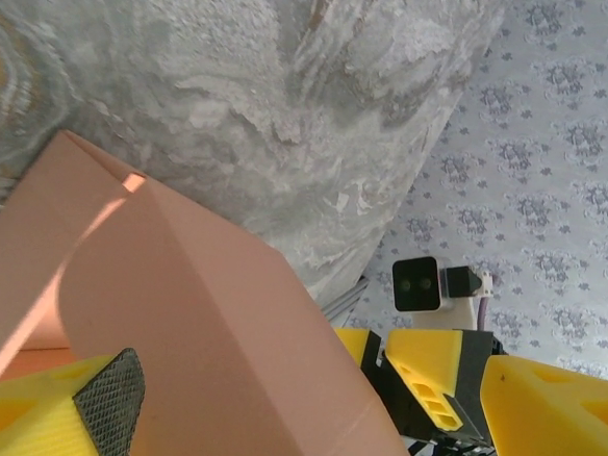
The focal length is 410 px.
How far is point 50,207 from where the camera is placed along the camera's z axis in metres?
0.135

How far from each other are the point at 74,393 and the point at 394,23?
306 mm

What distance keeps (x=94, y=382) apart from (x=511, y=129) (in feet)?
2.039

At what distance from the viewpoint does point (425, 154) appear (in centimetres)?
57.2

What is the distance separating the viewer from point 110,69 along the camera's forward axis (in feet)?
0.488

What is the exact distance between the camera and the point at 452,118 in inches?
24.01

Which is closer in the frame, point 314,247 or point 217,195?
point 217,195

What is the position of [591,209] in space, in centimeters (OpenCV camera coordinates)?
(38.7, -2.4, 54.5)

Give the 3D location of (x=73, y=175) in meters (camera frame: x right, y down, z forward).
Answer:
(-0.077, -0.018, 0.135)

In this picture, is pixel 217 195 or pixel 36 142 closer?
pixel 36 142

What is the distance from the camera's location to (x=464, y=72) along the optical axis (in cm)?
49.9

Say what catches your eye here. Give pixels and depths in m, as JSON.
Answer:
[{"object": "box", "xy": [202, 317], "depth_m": 0.116}]

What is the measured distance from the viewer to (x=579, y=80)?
1.719 feet

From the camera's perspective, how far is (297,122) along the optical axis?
269 millimetres

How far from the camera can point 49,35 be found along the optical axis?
12.7 cm

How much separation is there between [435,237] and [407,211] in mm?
61

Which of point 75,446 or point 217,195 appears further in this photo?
point 217,195

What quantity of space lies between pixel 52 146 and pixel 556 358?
689 mm
